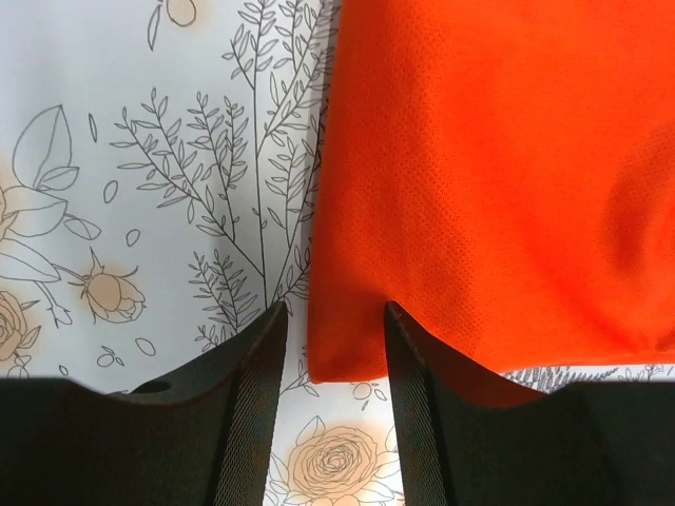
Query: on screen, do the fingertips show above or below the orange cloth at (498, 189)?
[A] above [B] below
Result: [B] below
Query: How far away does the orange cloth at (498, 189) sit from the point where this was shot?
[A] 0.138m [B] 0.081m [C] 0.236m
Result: [A] 0.138m
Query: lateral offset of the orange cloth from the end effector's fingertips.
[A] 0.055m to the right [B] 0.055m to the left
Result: [A] 0.055m to the right
